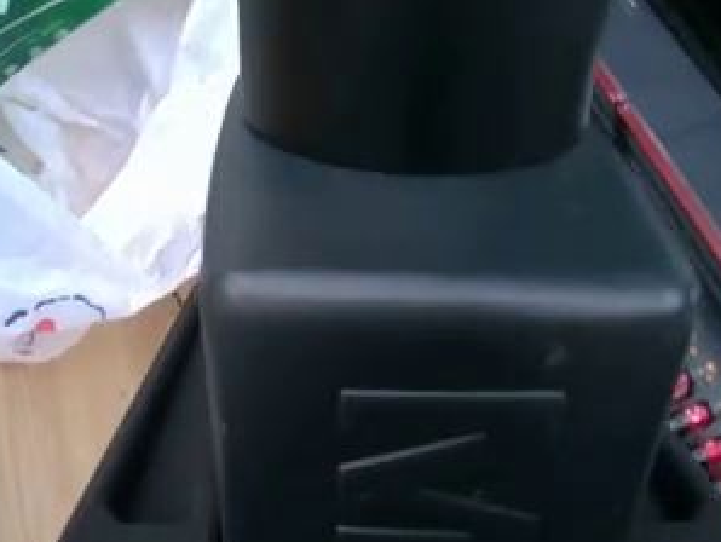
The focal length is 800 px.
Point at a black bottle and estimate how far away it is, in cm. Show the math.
Position in the image: (448, 289)
Edges: (204, 284), (690, 284)
Size in the image = 690 - 204 = 486 px
Real size ~ 3.4 cm
Depth = focal length * real size / size in the image = 800 * 3.4 / 486 = 5.6 cm
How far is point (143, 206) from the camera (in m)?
0.340
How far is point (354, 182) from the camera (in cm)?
6.3
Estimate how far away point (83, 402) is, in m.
0.349
